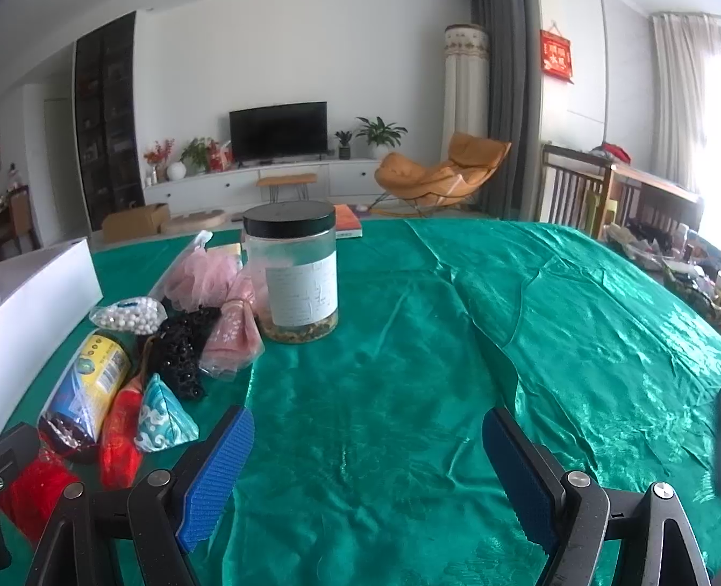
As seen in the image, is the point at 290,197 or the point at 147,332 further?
the point at 290,197

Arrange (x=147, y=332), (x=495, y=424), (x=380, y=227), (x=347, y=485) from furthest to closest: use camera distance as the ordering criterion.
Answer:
(x=380, y=227) → (x=147, y=332) → (x=347, y=485) → (x=495, y=424)

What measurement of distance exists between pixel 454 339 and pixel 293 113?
2.93m

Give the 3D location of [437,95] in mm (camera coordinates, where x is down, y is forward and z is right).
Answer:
(-1814, 2583, 685)

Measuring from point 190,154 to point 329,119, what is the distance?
4.407ft

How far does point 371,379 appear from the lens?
0.22 metres

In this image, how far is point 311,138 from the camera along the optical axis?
2.71m

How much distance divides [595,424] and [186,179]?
10.615 feet

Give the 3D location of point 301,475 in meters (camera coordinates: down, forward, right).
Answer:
(0.096, 0.155, -0.032)

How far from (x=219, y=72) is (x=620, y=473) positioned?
3405 millimetres

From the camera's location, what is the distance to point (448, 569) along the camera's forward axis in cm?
10.5

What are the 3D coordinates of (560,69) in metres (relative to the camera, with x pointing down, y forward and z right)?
(-1.610, 1.609, 1.373)

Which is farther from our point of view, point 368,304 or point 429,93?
point 429,93

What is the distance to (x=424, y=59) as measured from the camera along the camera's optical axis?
242.3 centimetres

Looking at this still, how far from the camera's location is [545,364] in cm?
23.0

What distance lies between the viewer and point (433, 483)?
0.15 m

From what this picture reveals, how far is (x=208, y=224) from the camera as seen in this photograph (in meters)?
2.54

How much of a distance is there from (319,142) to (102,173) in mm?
2301

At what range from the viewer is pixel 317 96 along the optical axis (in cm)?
256.1

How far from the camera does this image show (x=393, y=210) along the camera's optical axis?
97.08 inches

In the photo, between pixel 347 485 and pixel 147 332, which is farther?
pixel 147 332

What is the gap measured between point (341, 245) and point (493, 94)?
2.57 meters

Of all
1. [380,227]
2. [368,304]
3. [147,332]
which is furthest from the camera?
[380,227]
